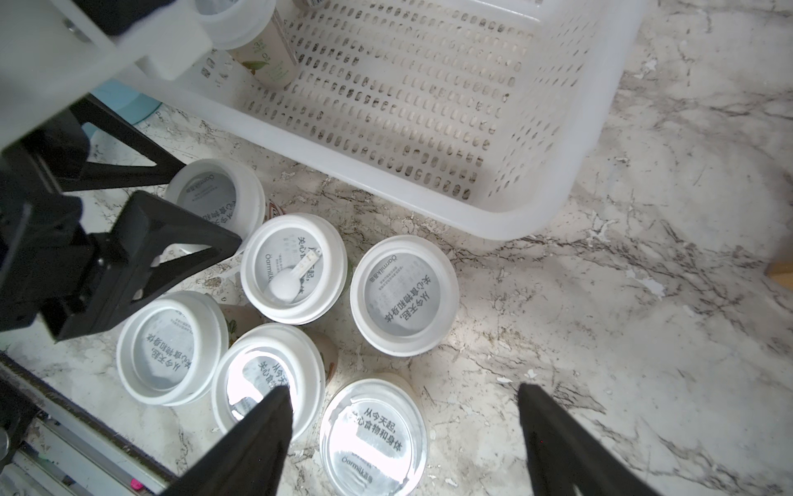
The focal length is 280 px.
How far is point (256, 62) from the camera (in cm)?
24.1
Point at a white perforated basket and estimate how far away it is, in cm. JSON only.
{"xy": [557, 171], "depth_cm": 14.6}
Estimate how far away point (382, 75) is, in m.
0.278
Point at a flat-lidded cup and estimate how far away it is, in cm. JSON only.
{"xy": [373, 437], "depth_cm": 17.7}
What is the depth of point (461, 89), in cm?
26.6
